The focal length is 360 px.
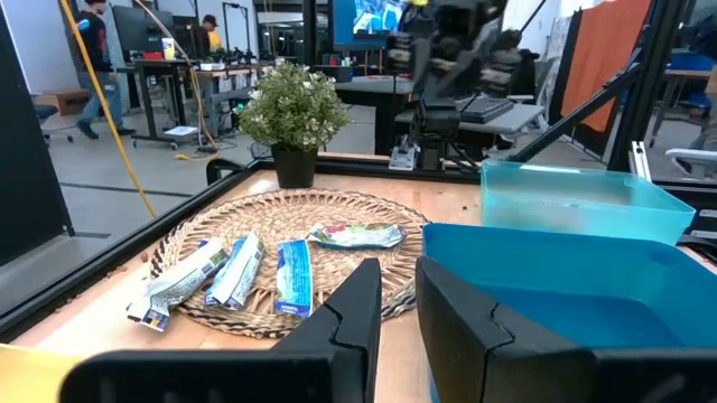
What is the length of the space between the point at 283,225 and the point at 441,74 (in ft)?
1.00

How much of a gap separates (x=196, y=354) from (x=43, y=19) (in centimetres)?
656.2

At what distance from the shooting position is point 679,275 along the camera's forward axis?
35.0 centimetres

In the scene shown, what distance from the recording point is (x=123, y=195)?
2.89 m

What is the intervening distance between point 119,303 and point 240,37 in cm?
460.4

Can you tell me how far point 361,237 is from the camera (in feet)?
1.60

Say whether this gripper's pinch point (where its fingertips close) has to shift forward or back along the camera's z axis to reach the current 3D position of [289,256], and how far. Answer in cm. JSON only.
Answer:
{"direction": "forward", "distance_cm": 28.1}

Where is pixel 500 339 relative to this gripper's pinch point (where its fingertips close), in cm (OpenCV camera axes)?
(1.3, 0.3, -4.9)

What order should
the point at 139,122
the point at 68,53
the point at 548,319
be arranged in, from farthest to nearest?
1. the point at 68,53
2. the point at 139,122
3. the point at 548,319

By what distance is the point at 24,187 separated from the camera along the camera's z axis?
2.01m

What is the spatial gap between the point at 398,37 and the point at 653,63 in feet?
1.49

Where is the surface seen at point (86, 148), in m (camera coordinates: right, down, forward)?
(-3.177, -0.661, 4.146)

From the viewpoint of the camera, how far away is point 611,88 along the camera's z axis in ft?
2.08

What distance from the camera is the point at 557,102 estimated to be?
3.65m

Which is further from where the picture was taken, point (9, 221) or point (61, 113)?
point (61, 113)

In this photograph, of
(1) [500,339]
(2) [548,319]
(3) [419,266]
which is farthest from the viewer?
(2) [548,319]

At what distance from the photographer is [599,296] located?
0.39 meters

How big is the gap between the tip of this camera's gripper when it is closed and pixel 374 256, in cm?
34.7

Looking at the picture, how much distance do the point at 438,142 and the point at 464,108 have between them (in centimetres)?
42.4

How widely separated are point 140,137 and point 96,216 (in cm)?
188.2

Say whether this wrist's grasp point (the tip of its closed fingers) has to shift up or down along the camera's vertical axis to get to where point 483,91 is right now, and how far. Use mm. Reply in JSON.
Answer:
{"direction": "up", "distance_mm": 176}

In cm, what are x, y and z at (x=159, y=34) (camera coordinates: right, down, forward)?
(-208.9, -177.2, 371.1)

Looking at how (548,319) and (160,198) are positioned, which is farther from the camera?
(160,198)

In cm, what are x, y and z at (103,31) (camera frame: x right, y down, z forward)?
(-263.0, -177.0, 365.4)

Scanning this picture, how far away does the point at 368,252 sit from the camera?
0.46 metres

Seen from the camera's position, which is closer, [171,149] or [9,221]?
[9,221]

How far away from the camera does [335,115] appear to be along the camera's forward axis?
62.2cm
